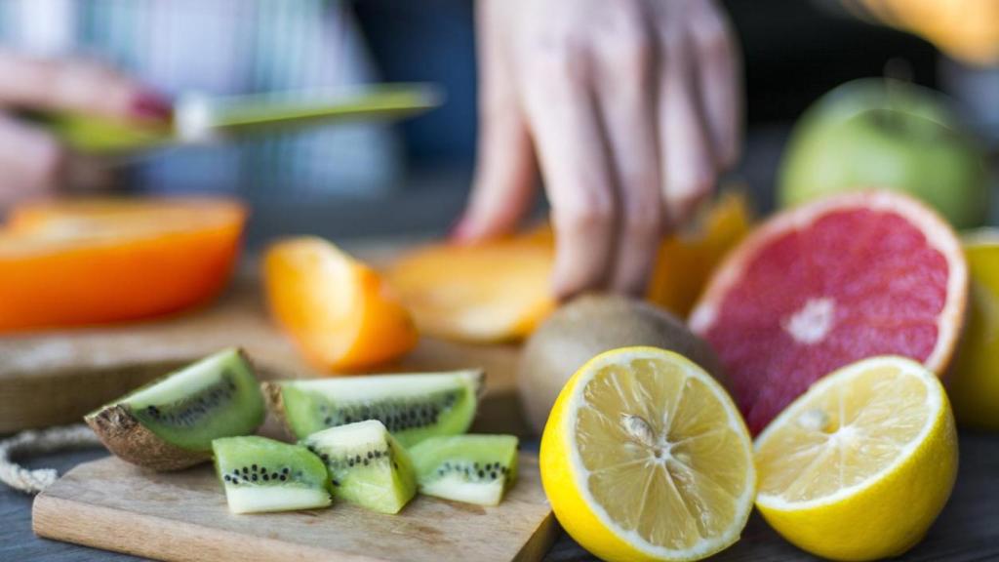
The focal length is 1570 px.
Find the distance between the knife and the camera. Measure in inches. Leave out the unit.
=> 25.4
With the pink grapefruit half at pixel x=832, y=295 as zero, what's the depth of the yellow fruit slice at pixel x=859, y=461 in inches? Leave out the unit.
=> -3.8
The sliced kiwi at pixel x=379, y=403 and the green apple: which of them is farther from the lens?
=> green apple
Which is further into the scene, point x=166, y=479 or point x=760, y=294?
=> point x=760, y=294
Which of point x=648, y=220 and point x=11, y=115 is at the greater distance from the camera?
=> point x=11, y=115
